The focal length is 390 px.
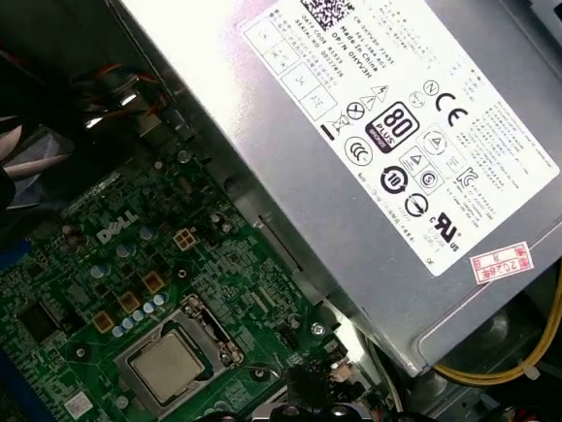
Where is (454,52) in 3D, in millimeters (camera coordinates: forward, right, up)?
(98, 44, 40)

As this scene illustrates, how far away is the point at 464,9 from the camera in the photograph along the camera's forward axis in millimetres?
98

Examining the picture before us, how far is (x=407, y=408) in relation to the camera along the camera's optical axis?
22.1 centimetres

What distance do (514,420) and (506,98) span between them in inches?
6.82

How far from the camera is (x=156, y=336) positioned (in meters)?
0.221

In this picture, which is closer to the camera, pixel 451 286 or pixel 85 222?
pixel 451 286

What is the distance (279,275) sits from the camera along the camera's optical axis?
232mm

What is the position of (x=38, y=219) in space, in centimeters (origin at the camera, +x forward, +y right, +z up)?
(17.9, -11.4, -0.4)

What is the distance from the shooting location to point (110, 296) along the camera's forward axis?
22.6 cm

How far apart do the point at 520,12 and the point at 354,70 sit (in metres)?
0.046

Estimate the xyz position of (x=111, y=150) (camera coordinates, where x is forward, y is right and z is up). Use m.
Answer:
(0.202, -0.090, 0.032)

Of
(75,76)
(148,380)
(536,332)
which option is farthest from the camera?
(536,332)

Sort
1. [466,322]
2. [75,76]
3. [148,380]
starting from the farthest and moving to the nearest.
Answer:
1. [148,380]
2. [75,76]
3. [466,322]

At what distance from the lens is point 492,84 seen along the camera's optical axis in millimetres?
98

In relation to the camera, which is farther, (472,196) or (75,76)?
(75,76)

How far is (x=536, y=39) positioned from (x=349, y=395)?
0.637 ft

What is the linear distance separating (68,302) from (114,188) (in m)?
0.073

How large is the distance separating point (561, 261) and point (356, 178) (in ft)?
0.396

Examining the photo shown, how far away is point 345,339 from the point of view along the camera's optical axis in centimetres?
24.0

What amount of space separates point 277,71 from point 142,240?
0.544ft

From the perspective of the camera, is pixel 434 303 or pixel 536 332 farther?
pixel 536 332

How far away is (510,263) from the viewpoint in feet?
0.309

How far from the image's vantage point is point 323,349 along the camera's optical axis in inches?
9.04
